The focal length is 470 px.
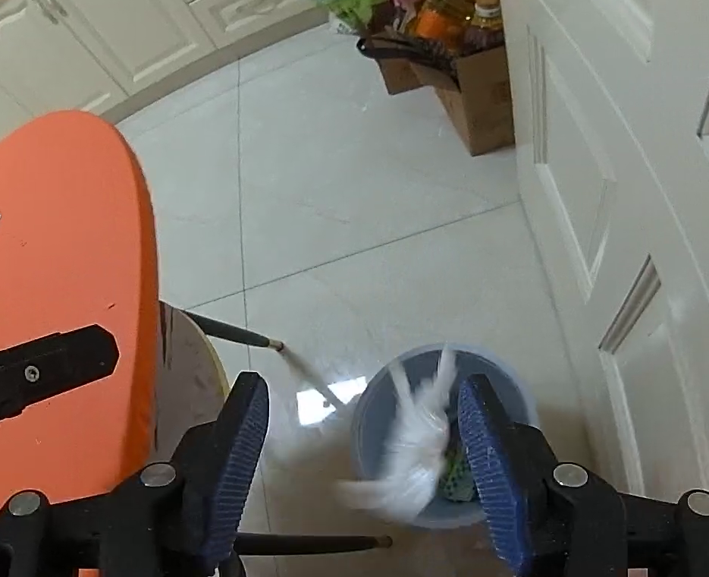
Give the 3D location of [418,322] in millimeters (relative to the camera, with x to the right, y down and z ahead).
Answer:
(128, 68, 938)

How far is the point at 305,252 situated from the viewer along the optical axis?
1.094 metres

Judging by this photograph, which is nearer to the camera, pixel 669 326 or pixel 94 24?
pixel 669 326

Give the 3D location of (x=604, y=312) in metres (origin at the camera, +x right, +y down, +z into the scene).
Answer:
(0.302, 0.031, 0.510)

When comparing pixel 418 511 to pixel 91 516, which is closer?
pixel 91 516

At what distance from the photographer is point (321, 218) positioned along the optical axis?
111.7 centimetres

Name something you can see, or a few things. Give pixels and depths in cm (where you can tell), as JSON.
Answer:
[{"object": "blue-grey trash bin", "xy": [443, 440]}, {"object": "bench", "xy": [22, 273], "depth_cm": 27.2}]

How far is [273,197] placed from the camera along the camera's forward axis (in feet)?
3.919

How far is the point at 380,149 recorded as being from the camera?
1148mm

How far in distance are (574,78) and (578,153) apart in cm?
10.9

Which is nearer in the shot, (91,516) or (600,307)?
(91,516)

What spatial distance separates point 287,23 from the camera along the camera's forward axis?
1.410 meters

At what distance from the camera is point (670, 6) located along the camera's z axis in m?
0.173

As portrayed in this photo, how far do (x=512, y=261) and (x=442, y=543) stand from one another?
56.6 cm

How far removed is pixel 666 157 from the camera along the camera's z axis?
9.76 inches

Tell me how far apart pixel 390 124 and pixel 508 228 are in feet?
1.438

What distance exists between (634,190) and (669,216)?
65mm

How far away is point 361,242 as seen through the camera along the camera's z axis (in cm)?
105.4
